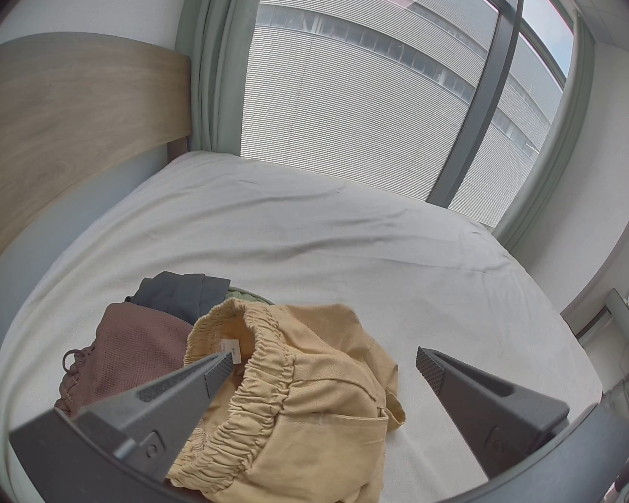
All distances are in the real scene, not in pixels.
[request] How far is pixel (496, 214) away from pixel (352, 321)? Write numbers in words.
[reply] one hundred eighty-nine centimetres
[request] I'm trying to figure out if pixel (235, 190) or pixel (445, 197) is closer to the camera. Which?
[reply] pixel (235, 190)
[request] Let me know the depth of pixel (283, 323). Write numbers in words.
[reply] fifteen centimetres
[request] Is it the case that pixel (352, 321) lies farther from the camera than pixel (496, 214)?
[reply] no
